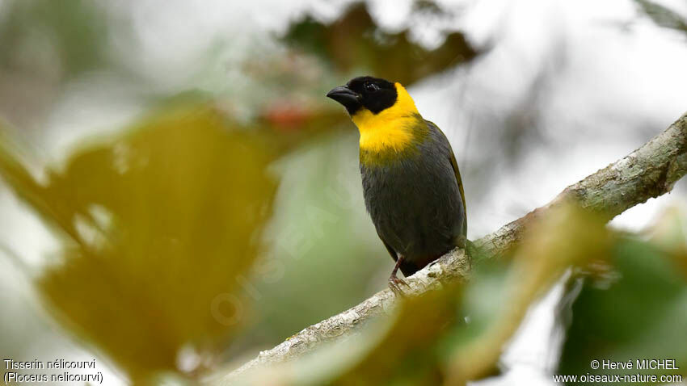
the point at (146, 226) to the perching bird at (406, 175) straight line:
0.290 metres
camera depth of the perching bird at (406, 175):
0.503 metres
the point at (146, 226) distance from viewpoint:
0.222 metres
